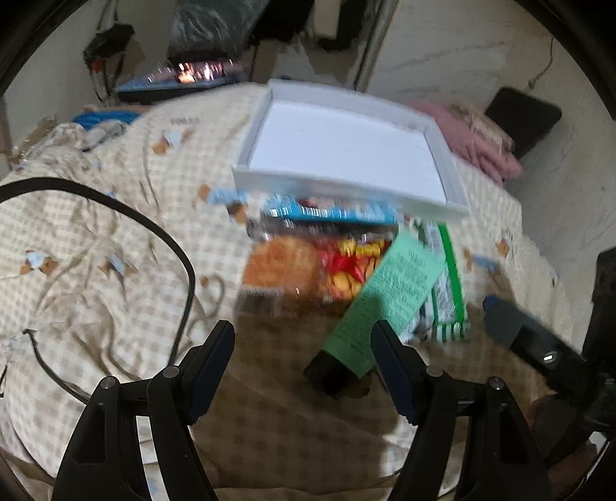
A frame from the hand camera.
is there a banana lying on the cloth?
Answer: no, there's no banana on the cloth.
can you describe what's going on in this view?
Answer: a black gripper is reaching over a rumpled, cream-coloured patterned cloth with a few packaged items on it. there's a white tray behind them, and more clutter and a pale wall in the background.
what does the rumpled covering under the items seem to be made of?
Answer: it looks like fabric.
Distance, the surface at (431, 122) to the surface at (446, 134), in cm?
Answer: ~40.3 centimetres.
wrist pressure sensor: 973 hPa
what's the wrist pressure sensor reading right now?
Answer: it's reading 973 hPa.
Depth to the point at pixel (330, 374), please. Give it in cm.
Answer: ~13.4 centimetres.
